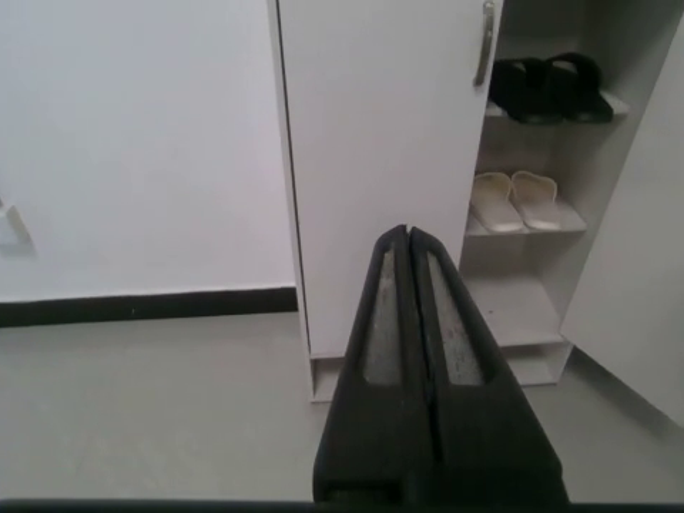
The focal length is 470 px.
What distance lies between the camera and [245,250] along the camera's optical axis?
97.0 centimetres

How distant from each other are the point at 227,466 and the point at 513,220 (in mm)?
632

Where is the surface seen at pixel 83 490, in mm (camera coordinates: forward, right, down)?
(757, -408, 371)

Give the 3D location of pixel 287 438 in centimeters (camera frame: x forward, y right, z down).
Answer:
(83.8, -9.7, 32.4)

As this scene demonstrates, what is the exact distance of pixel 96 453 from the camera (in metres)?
0.833

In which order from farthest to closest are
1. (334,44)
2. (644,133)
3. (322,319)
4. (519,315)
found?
(519,315) > (322,319) > (644,133) > (334,44)

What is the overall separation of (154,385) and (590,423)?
0.842m

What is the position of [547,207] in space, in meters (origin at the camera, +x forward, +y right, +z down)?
(0.774, 0.349, -0.084)

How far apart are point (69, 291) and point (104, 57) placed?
1.653 ft

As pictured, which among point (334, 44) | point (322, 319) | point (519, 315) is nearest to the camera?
point (334, 44)

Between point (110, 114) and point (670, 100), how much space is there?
0.824m

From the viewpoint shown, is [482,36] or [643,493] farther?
[643,493]

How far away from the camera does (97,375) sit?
96.0 centimetres

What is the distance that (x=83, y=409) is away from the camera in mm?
902

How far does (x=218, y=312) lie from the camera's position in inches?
41.37

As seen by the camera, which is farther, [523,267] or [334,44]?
[523,267]

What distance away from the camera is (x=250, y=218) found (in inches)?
36.47

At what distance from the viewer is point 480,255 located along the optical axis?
989 mm

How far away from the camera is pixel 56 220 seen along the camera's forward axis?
2.985 feet

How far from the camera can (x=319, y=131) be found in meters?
0.543

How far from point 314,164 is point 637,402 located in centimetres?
79.9

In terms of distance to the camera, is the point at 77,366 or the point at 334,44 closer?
the point at 334,44

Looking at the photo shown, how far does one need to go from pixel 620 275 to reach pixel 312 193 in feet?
1.574
